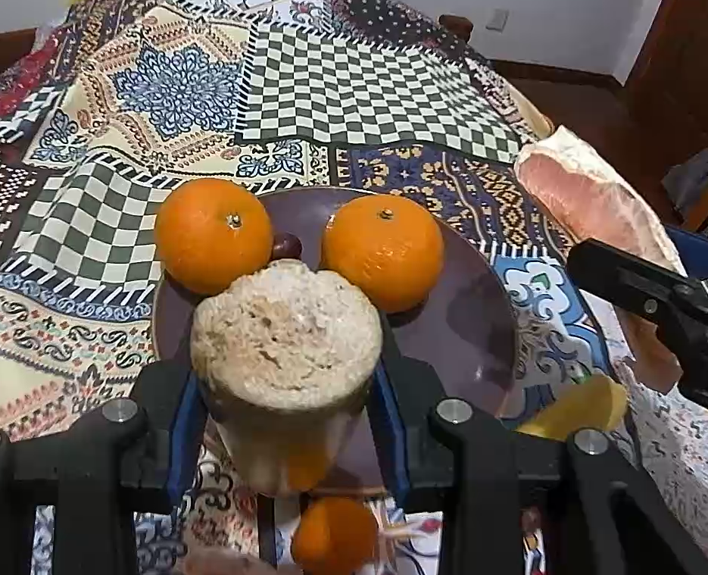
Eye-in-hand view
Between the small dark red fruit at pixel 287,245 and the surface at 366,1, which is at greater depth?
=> surface at 366,1
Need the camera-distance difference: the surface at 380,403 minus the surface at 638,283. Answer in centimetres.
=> -4.3
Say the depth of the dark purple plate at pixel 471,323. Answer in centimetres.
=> 26.3
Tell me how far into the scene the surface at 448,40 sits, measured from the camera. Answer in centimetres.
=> 55.1
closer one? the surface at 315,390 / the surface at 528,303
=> surface at 315,390
